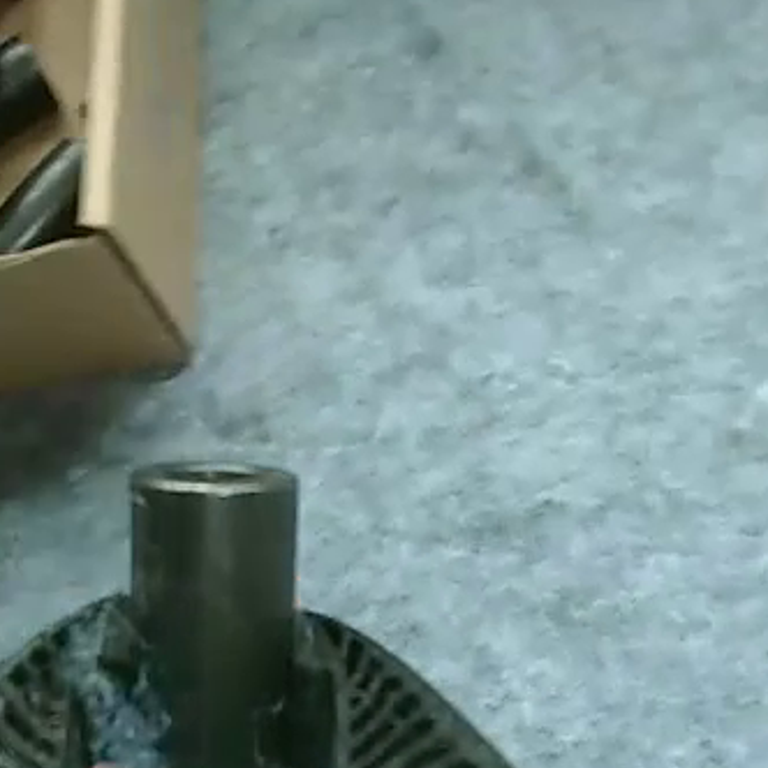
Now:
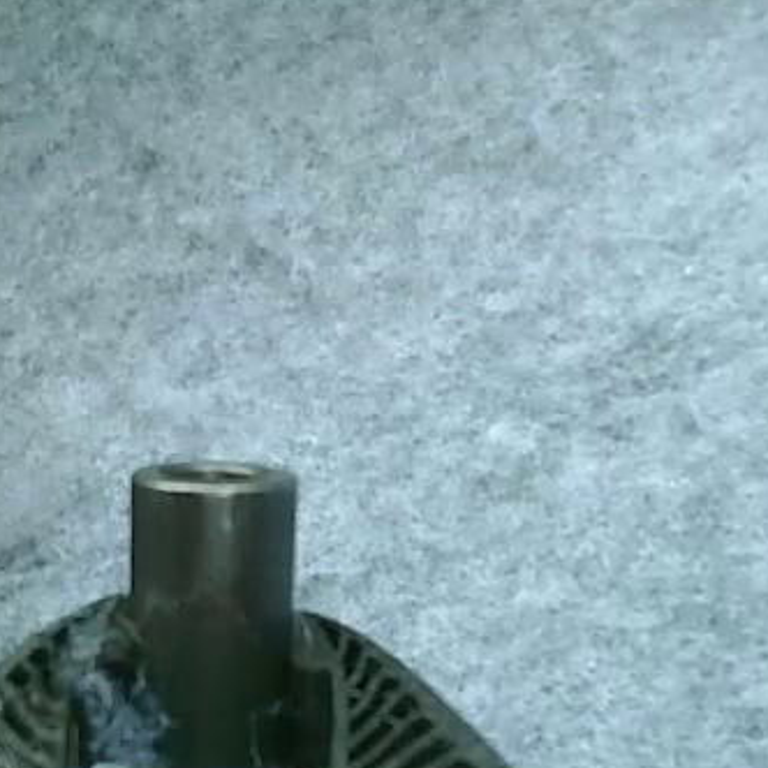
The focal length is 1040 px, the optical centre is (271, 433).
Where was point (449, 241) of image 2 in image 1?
[744, 186]
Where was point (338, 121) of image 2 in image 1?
[644, 38]
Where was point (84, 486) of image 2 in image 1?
[318, 369]
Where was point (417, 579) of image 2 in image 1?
[653, 523]
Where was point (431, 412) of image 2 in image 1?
[694, 359]
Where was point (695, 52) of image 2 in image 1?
out of view
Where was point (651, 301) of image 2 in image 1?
out of view
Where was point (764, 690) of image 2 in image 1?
out of view
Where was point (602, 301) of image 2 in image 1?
out of view
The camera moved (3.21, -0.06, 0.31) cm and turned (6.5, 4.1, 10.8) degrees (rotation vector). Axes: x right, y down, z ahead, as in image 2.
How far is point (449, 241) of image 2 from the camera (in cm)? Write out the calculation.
In image 1: (744, 186)
Lens distortion: small
Without the rotation = (744, 186) rotated by (-6.5, -4.1, -10.8) degrees = (607, 240)
Parallax in x = 607 − 449 = 158 px
Pixels from centre = 607 − 271 = 336 px
Depth = (focal length × move right − pixels from centre × move ahead) ÷ parallax = (1040 × 3.21 − 336 × 0.31) ÷ 158 = (3338.4 − 104.16) ÷ 158 = 3234.24 ÷ 158 = 20.5 cm
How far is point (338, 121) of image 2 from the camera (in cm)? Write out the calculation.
In image 1: (644, 38)
Lens distortion: small
Without the rotation = (644, 38) rotated by (-6.5, -4.1, -10.8) degrees = (485, 122)
Parallax in x = 485 − 338 = 147 px
Pixels from centre = 485 − 271 = 214 px
Depth = (focal length × move right − pixels from centre × move ahead) ÷ parallax = (1040 × 3.21 − 214 × 0.31) ÷ 147 = (3338.4 − 66.34) ÷ 147 = 3272.06 ÷ 147 = 22.3 cm
